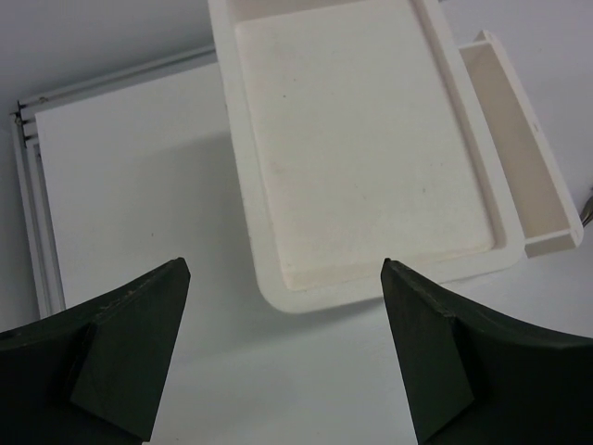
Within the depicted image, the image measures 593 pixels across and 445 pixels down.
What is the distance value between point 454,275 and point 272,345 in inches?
11.80

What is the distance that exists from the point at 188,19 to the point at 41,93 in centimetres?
27.6

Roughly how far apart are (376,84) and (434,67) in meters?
0.052

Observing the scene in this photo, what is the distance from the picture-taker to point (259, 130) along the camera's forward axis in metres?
0.291

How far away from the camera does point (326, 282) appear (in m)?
0.260

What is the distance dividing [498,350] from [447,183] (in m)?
0.238

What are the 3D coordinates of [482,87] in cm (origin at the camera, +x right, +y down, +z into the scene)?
(22.9, -17.0, 45.3)

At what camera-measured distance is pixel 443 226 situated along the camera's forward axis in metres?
0.273

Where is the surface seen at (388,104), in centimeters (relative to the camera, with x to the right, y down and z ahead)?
(7.3, -9.7, 29.7)

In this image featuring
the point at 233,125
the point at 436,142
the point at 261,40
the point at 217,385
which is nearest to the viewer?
the point at 233,125

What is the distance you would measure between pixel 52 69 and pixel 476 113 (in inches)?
24.41

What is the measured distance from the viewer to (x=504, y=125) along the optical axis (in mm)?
433

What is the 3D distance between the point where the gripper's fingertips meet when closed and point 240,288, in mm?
364

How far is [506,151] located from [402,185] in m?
0.239

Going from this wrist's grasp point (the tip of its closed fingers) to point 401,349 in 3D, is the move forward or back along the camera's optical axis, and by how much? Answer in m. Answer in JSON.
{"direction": "back", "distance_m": 0.026}

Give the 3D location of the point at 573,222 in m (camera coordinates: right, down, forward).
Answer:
(0.280, 0.000, 0.369)

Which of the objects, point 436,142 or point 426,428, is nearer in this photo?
point 426,428

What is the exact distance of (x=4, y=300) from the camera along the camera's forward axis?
0.511 meters

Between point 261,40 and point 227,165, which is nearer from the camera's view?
point 261,40

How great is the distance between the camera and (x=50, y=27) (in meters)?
0.502

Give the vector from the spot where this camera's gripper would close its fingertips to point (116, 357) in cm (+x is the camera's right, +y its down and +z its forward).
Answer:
(-4.1, 1.6, -5.6)

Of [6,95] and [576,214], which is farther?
[6,95]

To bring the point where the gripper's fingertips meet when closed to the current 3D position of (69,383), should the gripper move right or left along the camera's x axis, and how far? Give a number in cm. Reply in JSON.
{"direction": "left", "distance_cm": 4.1}

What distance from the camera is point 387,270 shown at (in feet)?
0.461

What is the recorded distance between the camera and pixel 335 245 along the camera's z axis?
0.887 feet

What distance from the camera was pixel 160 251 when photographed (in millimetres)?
510

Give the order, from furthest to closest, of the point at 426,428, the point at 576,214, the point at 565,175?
the point at 565,175, the point at 576,214, the point at 426,428
